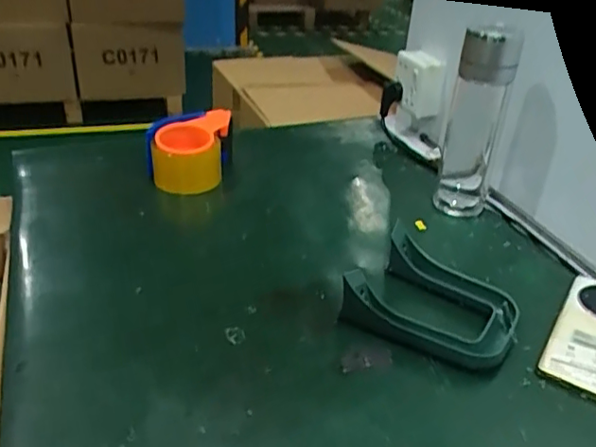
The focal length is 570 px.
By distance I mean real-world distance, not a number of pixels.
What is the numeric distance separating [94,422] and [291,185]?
0.445 m

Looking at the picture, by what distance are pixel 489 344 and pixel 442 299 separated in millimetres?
77

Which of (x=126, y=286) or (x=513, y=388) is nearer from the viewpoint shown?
(x=513, y=388)

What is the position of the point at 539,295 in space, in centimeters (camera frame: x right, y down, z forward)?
(26.7, 7.9, 63.0)

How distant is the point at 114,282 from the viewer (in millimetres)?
603

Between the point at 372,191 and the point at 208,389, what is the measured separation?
43.4 centimetres

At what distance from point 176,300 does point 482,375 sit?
12.26 inches

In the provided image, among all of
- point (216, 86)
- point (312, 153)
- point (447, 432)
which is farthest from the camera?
point (216, 86)

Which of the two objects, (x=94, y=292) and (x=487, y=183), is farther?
(x=487, y=183)

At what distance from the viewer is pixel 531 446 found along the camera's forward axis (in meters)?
0.471

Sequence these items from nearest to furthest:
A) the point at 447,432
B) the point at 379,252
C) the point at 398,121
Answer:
the point at 447,432 < the point at 379,252 < the point at 398,121

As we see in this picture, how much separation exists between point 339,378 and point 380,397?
4.2cm

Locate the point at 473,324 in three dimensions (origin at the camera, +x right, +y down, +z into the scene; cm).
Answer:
(17.9, 10.3, 58.0)

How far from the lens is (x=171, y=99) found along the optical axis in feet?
8.947

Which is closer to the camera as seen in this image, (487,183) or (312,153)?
(487,183)

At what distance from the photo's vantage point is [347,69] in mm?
1436

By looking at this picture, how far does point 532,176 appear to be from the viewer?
2.478ft

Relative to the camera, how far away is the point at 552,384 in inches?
20.68

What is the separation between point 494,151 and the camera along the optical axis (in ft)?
2.511

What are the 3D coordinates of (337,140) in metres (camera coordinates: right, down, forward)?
(0.068, -0.142, 0.977)

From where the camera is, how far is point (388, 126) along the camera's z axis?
40.80 inches

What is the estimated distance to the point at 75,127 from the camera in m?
2.298

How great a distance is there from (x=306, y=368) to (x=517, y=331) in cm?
21.9
